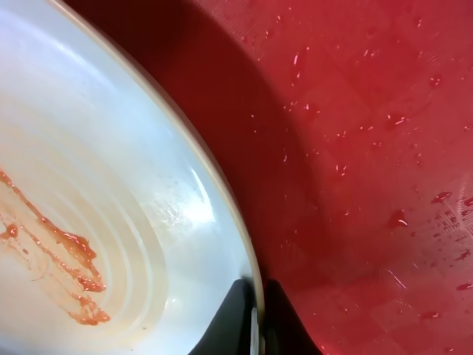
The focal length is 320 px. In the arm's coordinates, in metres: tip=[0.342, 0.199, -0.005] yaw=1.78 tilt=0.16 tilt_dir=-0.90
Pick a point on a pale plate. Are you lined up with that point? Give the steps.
Pale plate: at (52, 105)
Where the gripper would land: (257, 283)
Error right in the picture ≈ -0.052 m
Error up in the picture ≈ 0.053 m
Picture right, in the arm's axes = (cos(yaw), sin(yaw)) = (cos(1.78), sin(1.78)) = (-0.208, 0.978)
Picture up, in the arm's axes = (-sin(yaw), cos(yaw)) = (-0.978, -0.208)
Move = error right * picture right + error up * picture up = -0.052 * (-0.208, 0.978) + 0.053 * (-0.978, -0.208) = (-0.041, -0.062) m
Goal = tip + move = (0.342, 0.199) + (-0.041, -0.062) = (0.301, 0.137) m
Length of the move = sqrt((-0.041)^2 + (-0.062)^2) = 0.074 m
Lined up (within 0.02 m)? 0.074 >= 0.02, so no
